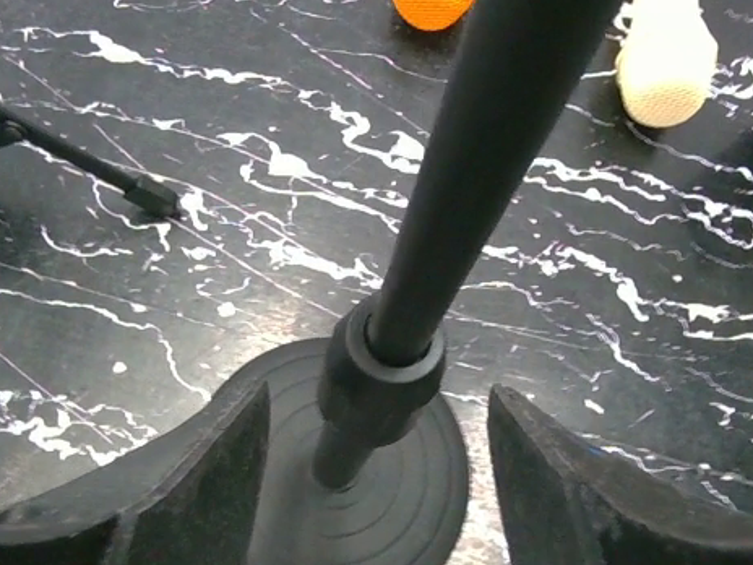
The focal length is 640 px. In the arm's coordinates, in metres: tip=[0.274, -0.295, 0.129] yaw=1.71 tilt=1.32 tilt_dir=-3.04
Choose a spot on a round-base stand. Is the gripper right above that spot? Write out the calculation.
Round-base stand: pixel (341, 557)
Spot straight below the gripper: (377, 397)
Offset right in the picture ≈ 0.002 m
Offset up in the picture ≈ -0.026 m
Picture right, in the arm's axes = (cos(yaw), sin(yaw)) = (cos(1.71), sin(1.71)) = (-0.139, 0.990)
Picture up, in the arm's axes = (-sin(yaw), cos(yaw)) = (-0.990, -0.139)
Move = offset right × picture right + offset up × picture up = 0.002 × (-0.139, 0.990) + (-0.026) × (-0.990, -0.139) = (0.025, 0.006) m
Goal = tip + move = (0.274, -0.295) + (0.025, 0.006) = (0.299, -0.289) m
Distance to move = √(0.025² + 0.006²) = 0.026 m
Lined up (within 0.02 m)? 0.026 ≥ 0.02, so no
